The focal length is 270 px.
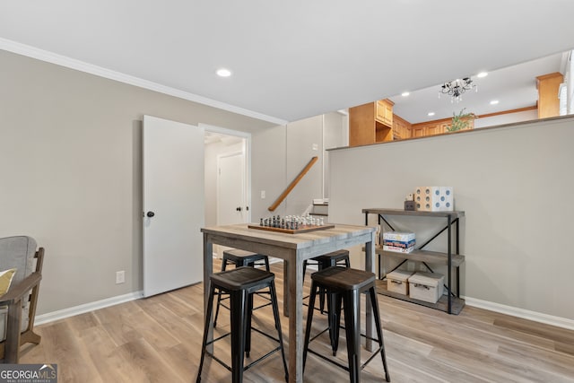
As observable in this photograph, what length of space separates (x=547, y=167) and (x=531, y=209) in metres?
0.40

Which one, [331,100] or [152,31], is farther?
[331,100]

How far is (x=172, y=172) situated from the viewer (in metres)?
3.18

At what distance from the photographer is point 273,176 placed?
15.2ft

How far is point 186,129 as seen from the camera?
3.32 metres

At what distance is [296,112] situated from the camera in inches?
167

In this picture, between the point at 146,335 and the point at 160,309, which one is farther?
the point at 160,309

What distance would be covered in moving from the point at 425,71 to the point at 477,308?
8.12ft

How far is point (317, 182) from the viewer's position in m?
5.57

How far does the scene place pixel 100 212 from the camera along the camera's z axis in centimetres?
274

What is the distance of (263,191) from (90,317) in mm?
2689

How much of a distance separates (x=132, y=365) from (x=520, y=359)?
2.68 metres

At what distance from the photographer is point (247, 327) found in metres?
1.86

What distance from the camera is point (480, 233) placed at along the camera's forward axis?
9.04ft

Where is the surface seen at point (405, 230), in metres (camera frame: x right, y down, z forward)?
(1.45, 0.47, 3.26)

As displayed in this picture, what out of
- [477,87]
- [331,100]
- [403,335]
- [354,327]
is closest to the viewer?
[354,327]

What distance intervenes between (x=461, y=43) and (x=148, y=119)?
10.2 ft

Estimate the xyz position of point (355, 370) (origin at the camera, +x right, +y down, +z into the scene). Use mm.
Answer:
(367, 960, 1431)

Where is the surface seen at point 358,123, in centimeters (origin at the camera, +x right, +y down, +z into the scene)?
(146, -139, 547)

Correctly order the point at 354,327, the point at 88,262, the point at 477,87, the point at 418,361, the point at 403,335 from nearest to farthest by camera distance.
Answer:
1. the point at 354,327
2. the point at 418,361
3. the point at 403,335
4. the point at 88,262
5. the point at 477,87

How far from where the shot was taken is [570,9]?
1838mm

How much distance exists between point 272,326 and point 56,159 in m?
2.50

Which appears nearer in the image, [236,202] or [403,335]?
[403,335]
